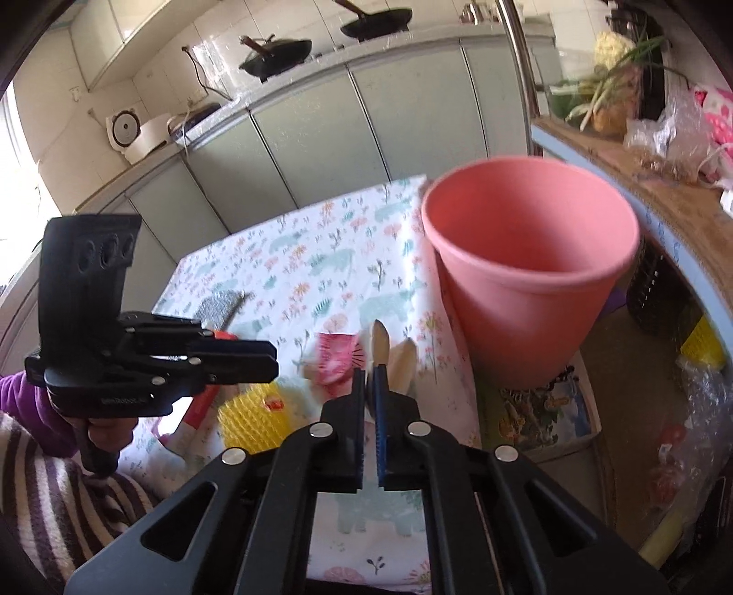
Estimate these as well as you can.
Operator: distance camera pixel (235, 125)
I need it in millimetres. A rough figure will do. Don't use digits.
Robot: Eight hundred thirty-nine millimetres.
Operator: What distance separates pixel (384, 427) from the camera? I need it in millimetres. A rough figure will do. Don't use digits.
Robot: Eighty-five millimetres.
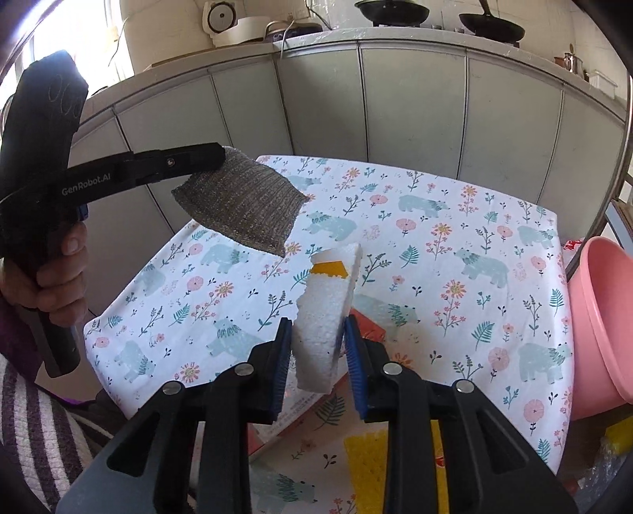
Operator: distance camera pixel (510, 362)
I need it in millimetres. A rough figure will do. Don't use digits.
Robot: One hundred forty-one millimetres.
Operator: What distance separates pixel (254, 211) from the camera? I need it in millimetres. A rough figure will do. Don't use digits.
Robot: One hundred sixty-two millimetres.
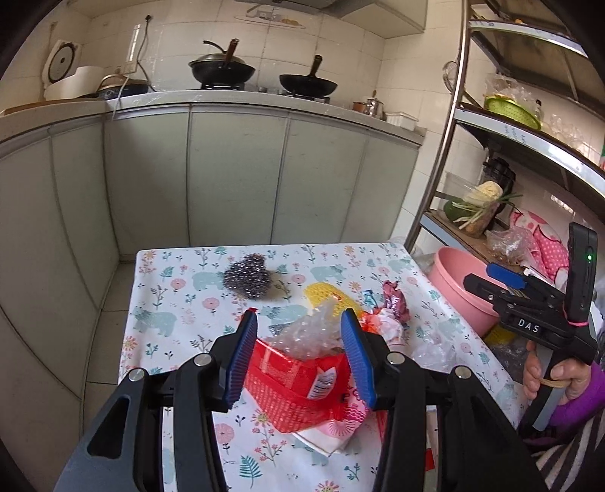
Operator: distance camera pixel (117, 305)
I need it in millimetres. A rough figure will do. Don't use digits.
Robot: Seven hundred thirty-two millimetres.
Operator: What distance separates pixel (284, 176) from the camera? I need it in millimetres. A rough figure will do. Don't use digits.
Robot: Nine hundred seventy-seven millimetres.
